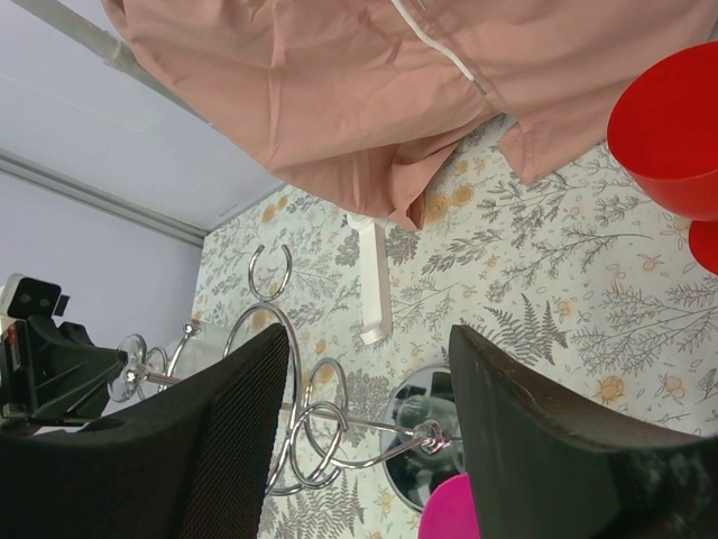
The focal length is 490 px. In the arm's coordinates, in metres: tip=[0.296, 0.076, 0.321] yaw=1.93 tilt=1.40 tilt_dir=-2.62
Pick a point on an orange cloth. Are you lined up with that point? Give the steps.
Orange cloth: at (315, 78)
Going straight down, the gripper lands at: (667, 438)
Gap right in the picture ≈ -0.156 m
Gap up in the picture ≈ 0.311 m
Picture right, in the arm's axes = (cos(yaw), sin(yaw)) = (cos(1.93), sin(1.93)) = (-0.352, 0.936)
Picture up, in the arm's axes = (-sin(yaw), cos(yaw)) = (-0.936, -0.352)
Move = gap right × picture right + gap up × picture up = -0.156 × (-0.352, 0.936) + 0.311 × (-0.936, -0.352) = (-0.236, -0.255) m
Target = tip + move = (0.296, 0.076) + (-0.236, -0.255) = (0.060, -0.179) m
Length of the move = √((-0.236)² + (-0.255)²) = 0.347 m
Lined up (within 0.02 m)? 0.347 ≥ 0.02, so no
